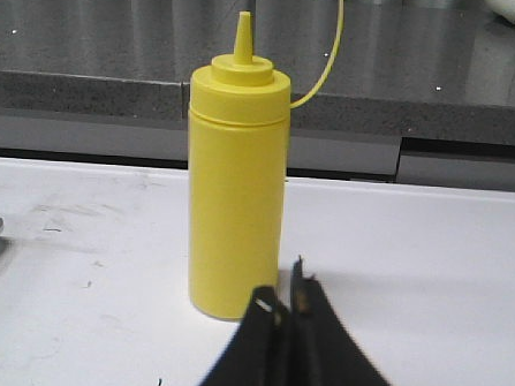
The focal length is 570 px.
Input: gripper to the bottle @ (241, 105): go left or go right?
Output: Left
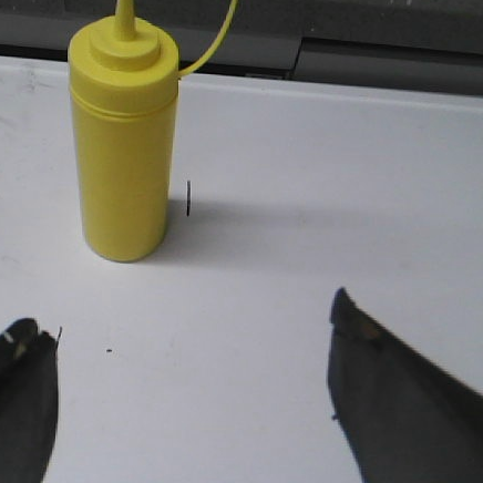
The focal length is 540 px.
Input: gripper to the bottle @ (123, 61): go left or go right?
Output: Left
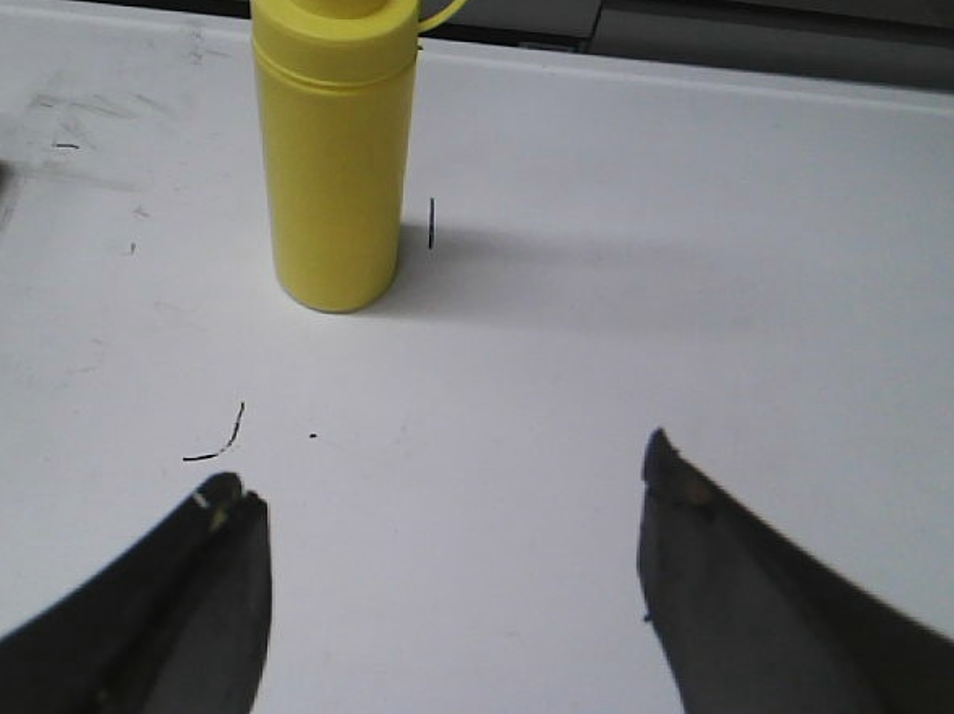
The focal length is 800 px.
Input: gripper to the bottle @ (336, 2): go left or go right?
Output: Left
